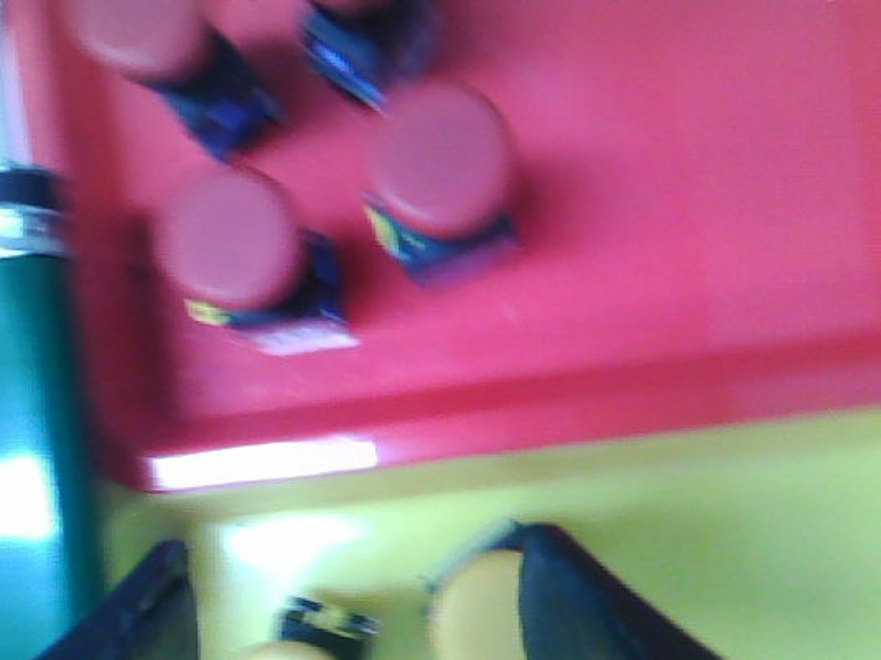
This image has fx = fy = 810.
From the camera's viewpoint, should the yellow button at pixel column 476, row 632 be moved left or right to close the sideways gap to the red button at pixel column 228, row 234?
A: right
B: left
B
If a loop walks image rows from top to bottom, which of the yellow button at pixel column 476, row 632 or the red button at pixel column 228, row 234 does it hit first?
A: the red button
B: the yellow button
A
Would the red button at pixel column 228, row 234 be in the half of this photo touching the neighbouring image if the neighbour went on the left?
A: no
B: yes
B
Suppose the lens faces south horizontally: is the yellow tray at pixel column 743, row 530 more to the west or east of the image centre?
A: east
B: west
B
